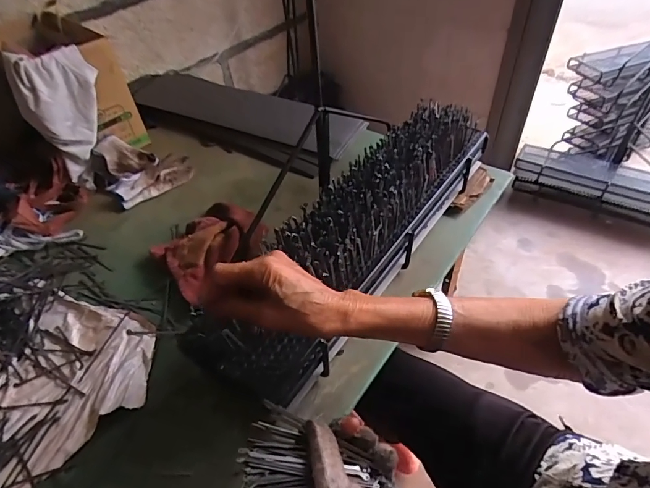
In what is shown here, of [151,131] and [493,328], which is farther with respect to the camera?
[151,131]

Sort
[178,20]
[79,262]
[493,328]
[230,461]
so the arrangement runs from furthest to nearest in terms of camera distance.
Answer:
1. [178,20]
2. [79,262]
3. [230,461]
4. [493,328]

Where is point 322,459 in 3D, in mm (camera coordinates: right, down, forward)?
(-2, 171, 321)

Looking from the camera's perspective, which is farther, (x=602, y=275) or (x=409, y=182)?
(x=602, y=275)

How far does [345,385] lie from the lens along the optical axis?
508mm

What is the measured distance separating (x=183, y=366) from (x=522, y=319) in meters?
0.406

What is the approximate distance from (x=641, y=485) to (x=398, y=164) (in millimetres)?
455

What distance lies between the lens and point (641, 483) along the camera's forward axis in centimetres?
28.4

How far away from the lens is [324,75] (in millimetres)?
1858

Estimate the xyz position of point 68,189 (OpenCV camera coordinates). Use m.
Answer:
(-0.519, -0.111, 0.822)

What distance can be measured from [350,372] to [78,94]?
736 mm

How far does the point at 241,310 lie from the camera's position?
36.4cm

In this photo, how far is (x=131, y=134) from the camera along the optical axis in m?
0.936

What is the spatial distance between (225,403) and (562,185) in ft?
4.883

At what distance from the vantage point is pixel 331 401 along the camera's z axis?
499 millimetres

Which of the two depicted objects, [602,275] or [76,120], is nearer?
[76,120]

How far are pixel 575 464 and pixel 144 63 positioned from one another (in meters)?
1.400

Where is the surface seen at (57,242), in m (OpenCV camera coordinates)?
(-0.484, -0.003, 0.733)

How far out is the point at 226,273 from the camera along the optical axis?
35.9 cm

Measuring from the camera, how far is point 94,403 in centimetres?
50.6

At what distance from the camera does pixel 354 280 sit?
20.36 inches

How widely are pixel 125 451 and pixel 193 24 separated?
1.272 meters

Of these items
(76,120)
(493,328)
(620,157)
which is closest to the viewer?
(493,328)
